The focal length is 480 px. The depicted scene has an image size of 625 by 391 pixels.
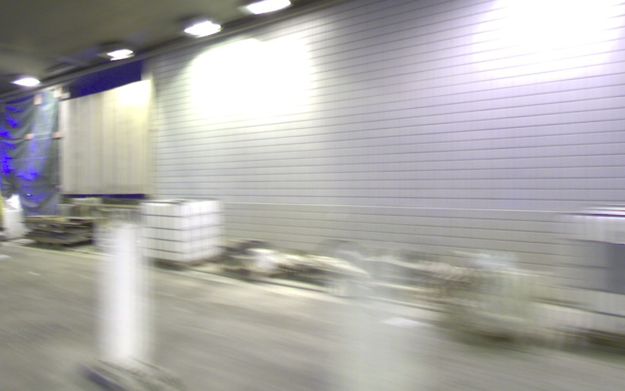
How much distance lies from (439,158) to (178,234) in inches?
171

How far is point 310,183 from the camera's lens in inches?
315

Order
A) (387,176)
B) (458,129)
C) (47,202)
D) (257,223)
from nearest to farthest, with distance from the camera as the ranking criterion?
(458,129) < (387,176) < (257,223) < (47,202)

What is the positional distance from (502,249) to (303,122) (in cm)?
372

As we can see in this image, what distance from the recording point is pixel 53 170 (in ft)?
41.2

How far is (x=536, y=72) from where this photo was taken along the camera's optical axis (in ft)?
20.1

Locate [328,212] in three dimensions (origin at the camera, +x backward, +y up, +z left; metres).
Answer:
(-7.75, -0.26, -0.24)

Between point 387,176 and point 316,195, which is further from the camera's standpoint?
point 316,195

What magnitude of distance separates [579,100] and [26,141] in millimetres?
13856

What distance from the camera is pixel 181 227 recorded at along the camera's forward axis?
26.4 ft

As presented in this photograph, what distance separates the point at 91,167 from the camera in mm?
11568

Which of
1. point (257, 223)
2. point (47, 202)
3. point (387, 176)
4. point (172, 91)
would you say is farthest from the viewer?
point (47, 202)

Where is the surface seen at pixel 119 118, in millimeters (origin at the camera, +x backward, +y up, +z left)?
(-10830, 1766, 4564)

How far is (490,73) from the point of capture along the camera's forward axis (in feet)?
21.2

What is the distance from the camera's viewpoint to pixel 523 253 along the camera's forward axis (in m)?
6.19

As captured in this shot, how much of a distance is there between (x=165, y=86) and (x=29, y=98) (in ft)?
20.3

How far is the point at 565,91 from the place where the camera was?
235 inches

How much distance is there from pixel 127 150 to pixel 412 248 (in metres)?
7.02

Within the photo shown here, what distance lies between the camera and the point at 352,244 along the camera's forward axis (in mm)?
7273

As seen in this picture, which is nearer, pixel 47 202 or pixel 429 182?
pixel 429 182

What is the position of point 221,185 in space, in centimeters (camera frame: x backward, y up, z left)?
(-916, 19, 177)

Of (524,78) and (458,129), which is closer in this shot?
(524,78)

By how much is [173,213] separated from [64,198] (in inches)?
246
